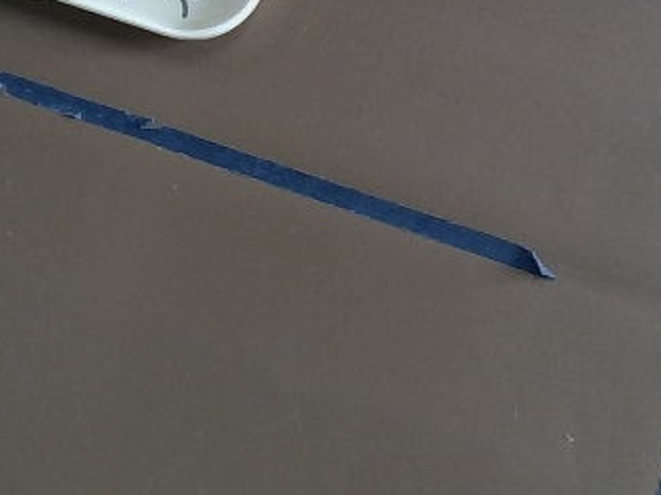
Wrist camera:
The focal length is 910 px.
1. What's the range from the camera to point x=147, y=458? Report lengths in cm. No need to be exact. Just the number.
40
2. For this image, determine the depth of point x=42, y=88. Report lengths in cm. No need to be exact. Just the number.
42
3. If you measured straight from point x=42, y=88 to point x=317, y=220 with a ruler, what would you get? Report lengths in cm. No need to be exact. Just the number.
14
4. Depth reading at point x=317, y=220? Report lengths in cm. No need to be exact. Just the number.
40
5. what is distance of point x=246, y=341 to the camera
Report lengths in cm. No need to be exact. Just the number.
40
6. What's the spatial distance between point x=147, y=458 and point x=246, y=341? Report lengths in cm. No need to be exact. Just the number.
6
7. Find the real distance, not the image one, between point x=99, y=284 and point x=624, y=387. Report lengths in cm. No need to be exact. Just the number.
23
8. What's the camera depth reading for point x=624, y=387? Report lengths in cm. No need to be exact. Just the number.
38
